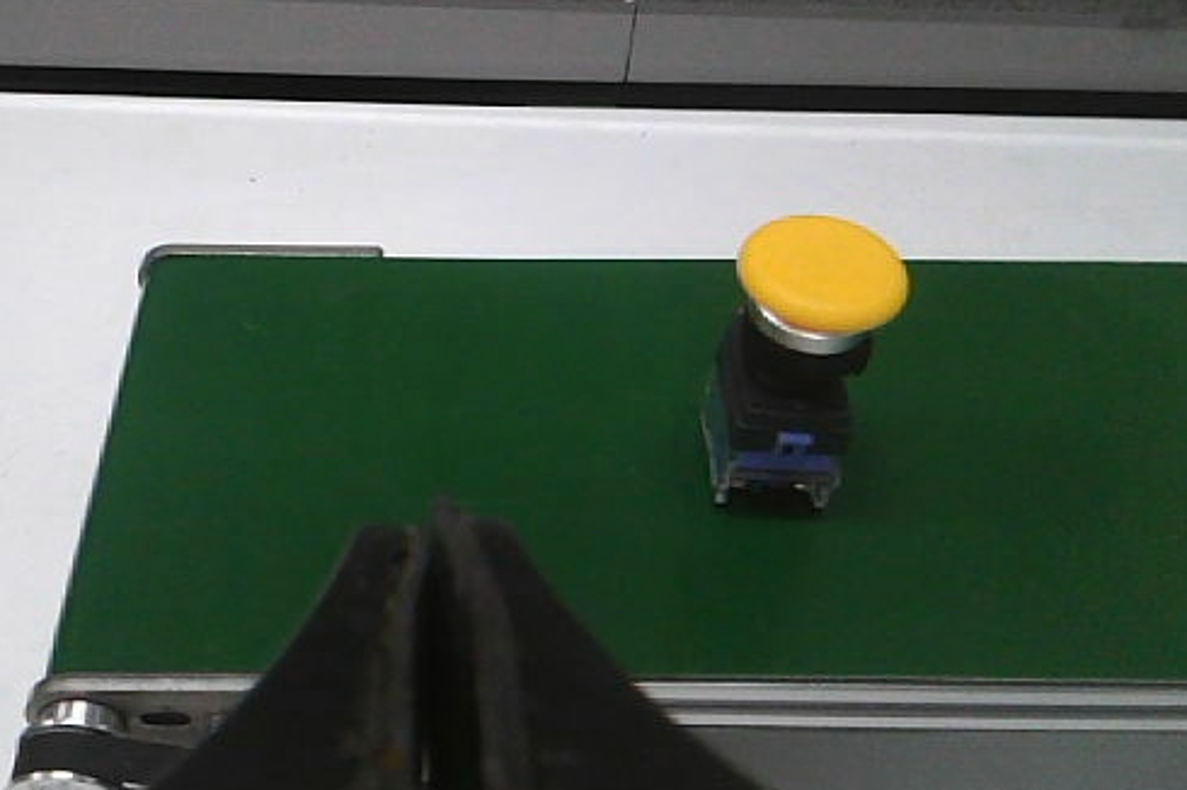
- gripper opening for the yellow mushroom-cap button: 0.037m
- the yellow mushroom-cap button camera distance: 0.275m
